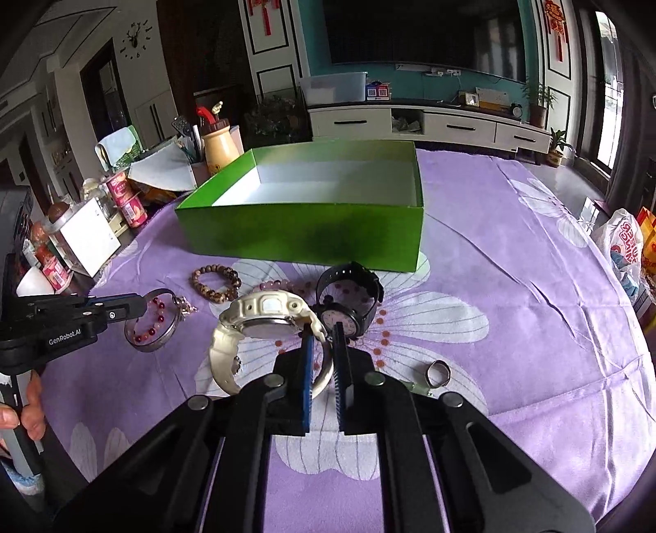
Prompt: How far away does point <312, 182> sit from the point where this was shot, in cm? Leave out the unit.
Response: 41.5

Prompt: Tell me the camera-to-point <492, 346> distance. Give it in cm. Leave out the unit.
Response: 16.5

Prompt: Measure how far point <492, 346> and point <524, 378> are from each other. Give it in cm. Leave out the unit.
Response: 4.2

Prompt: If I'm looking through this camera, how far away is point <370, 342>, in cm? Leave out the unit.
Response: 19.1

